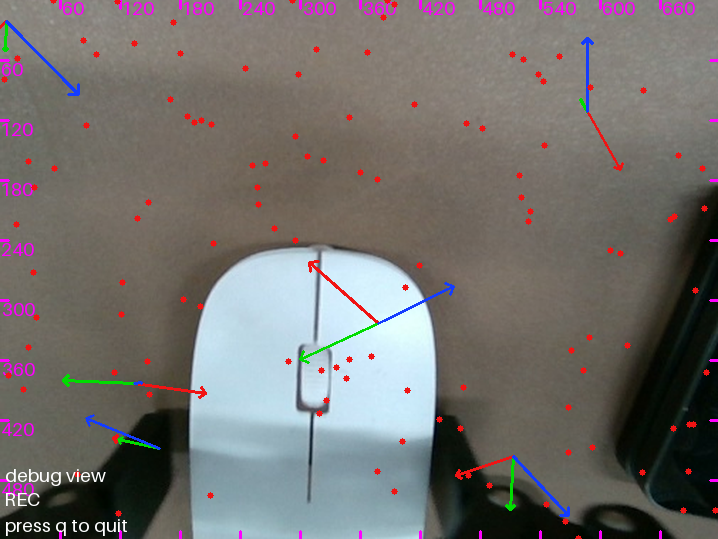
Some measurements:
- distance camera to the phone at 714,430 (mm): 139
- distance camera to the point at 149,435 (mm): 141
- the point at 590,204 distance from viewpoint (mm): 134
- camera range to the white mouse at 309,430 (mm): 122
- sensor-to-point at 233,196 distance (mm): 128
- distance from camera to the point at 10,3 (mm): 113
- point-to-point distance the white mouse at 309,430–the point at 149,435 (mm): 47
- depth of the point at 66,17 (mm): 115
